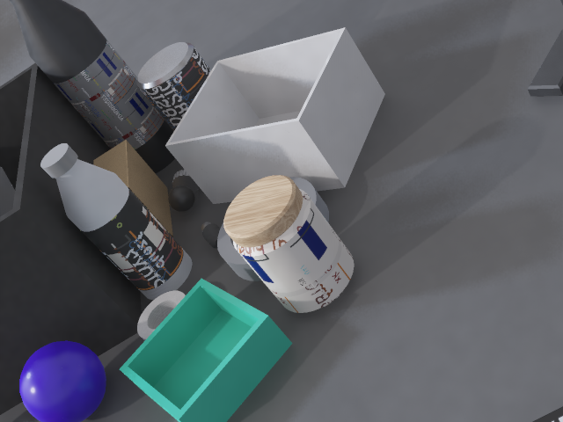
<question>Judging by the image, how wide do you think the bottle seen at <118, 223> is?</question>
<answer>57 millimetres.</answer>
<question>In the actual world, the tray seen at <201, 350> is how far from the ball seen at <62, 382>?</question>
<answer>117 millimetres.</answer>
<question>Say which is more distant from the camera: the ball seen at <62, 382> or the plug seen at <210, 233>.</question>
<answer>The plug.</answer>
<question>Longest side of the bottle seen at <118, 223> — how long?</question>
<answer>174 millimetres.</answer>
